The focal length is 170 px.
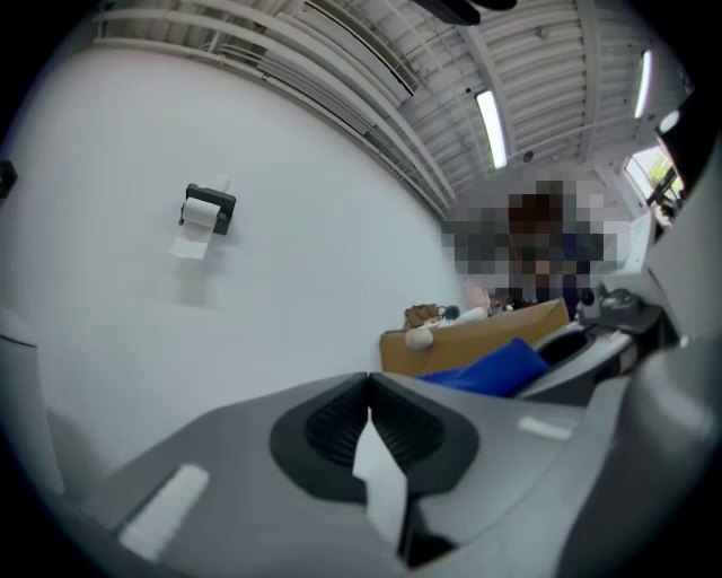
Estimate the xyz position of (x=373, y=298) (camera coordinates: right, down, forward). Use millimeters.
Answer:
(62, 61, 959)

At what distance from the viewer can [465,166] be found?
7.063ft

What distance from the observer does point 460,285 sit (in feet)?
9.221

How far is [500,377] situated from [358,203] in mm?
1240

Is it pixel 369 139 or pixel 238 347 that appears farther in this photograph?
pixel 369 139

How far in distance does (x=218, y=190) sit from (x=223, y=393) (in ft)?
2.092

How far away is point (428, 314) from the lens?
105.7 centimetres

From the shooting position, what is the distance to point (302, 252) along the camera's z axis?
2.309ft

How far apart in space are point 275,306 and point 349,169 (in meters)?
1.217

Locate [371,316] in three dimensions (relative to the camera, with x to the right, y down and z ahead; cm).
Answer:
(4.7, 15.5, 90.3)

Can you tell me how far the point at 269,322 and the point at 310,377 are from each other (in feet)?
0.825

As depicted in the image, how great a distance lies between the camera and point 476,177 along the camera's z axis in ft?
7.710

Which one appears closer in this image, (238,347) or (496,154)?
(238,347)

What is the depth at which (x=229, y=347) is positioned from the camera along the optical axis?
415mm

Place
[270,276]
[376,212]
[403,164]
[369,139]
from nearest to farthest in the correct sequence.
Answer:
[270,276] → [376,212] → [369,139] → [403,164]

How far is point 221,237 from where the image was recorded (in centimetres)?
47.2

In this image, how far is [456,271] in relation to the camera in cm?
283.1

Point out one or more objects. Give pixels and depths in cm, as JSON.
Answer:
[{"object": "cloth", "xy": [496, 367], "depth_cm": 9.8}]
